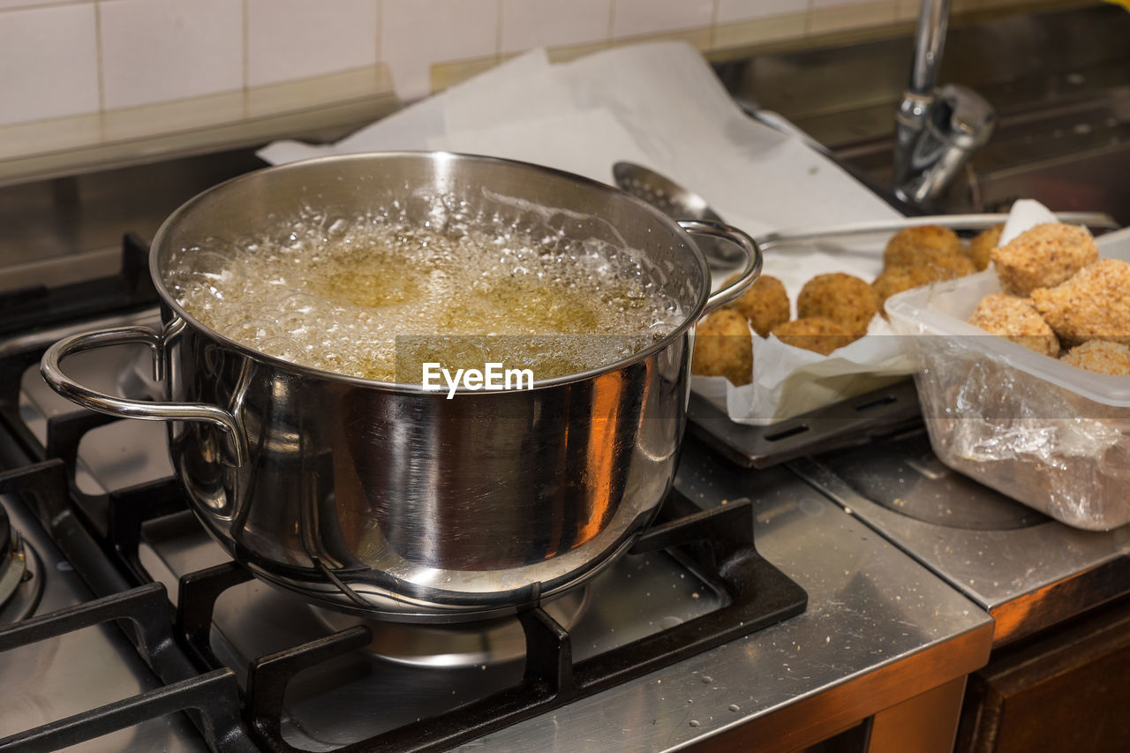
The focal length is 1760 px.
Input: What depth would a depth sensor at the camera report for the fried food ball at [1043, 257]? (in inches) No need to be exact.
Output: 35
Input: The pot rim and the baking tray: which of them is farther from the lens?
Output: baking tray
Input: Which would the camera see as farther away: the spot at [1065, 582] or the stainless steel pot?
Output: spot at [1065, 582]
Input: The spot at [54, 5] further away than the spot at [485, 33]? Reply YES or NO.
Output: NO
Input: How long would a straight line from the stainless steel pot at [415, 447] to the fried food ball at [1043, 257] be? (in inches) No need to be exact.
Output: 15
